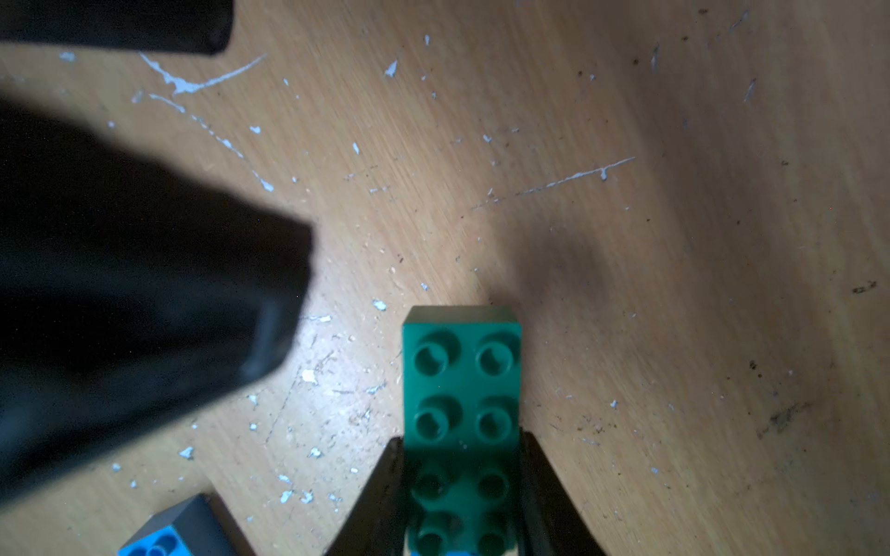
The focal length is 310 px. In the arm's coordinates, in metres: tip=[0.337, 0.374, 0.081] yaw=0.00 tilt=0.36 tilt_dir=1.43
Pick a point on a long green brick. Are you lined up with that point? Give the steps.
Long green brick: pixel (461, 380)
Where the gripper would land: (449, 454)
Gap right in the picture ≈ 0.003 m
Gap up in the picture ≈ 0.027 m
Picture right, in the arm's axes = (cos(yaw), sin(yaw)) = (cos(0.00), sin(0.00)) = (1.000, 0.000)
Picture up, in the arm's axes = (-sin(yaw), cos(yaw)) = (0.000, 1.000)
Move = gap right × picture right + gap up × picture up = 0.003 × (1.000, 0.000) + 0.027 × (0.000, 1.000) = (0.003, 0.027) m
New position = tip + move = (0.337, 0.374) + (0.003, 0.027) = (0.340, 0.401) m
Distance to move = √(0.003² + 0.027²) = 0.027 m
Lined up (within 0.02 m)? 0.027 ≥ 0.02, so no
